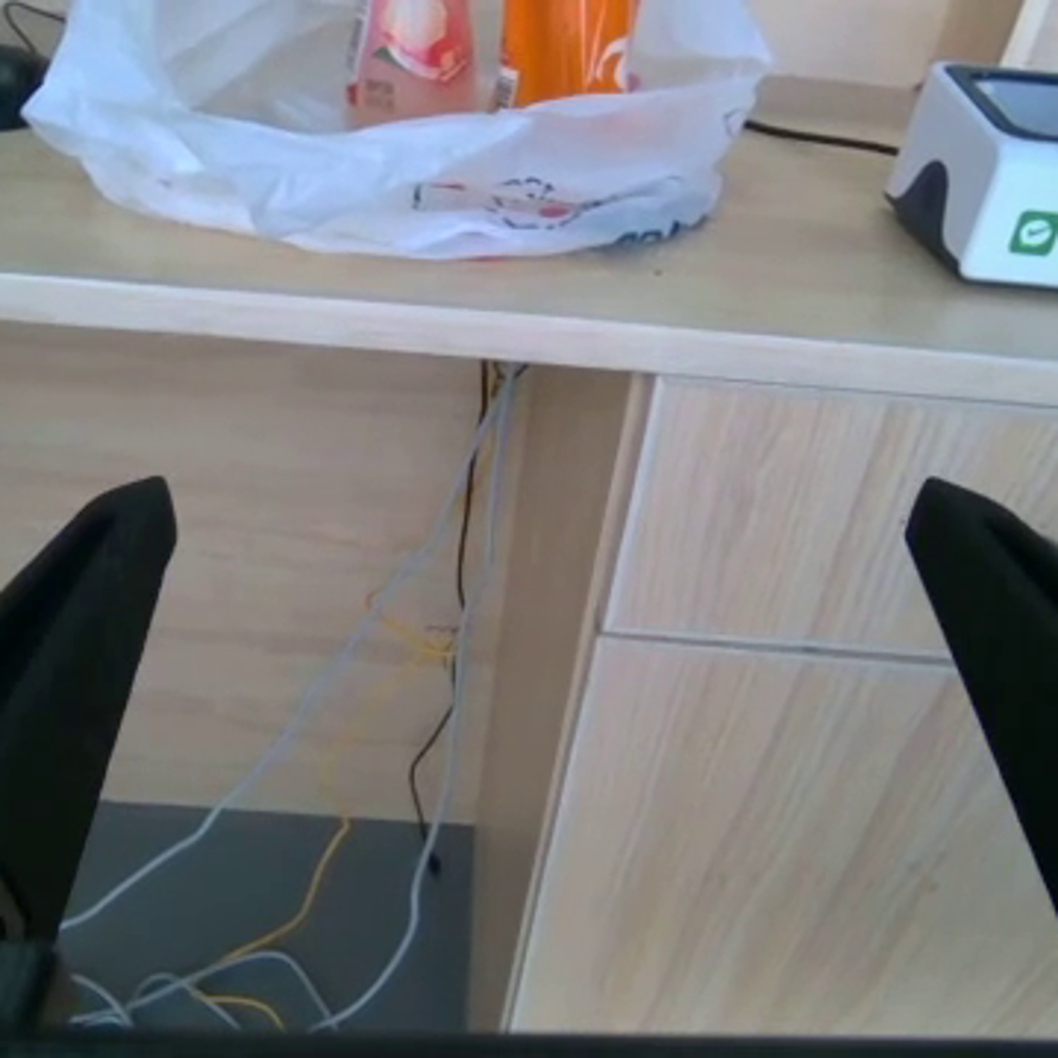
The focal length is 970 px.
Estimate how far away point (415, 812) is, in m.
1.290
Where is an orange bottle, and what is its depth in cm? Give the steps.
Position in the image: (542, 72)
Edge pixels: (504, 54), (627, 54)
Size in the image = 627 - 504 = 123 px
Actual size ≈ 5.4 cm
Depth = focal length × actual size / size in the image = 970 × 5.4 / 123 = 42.6 cm
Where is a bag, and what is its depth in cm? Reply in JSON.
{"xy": [468, 192], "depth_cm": 36.8}
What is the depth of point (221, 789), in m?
1.282
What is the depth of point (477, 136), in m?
0.353
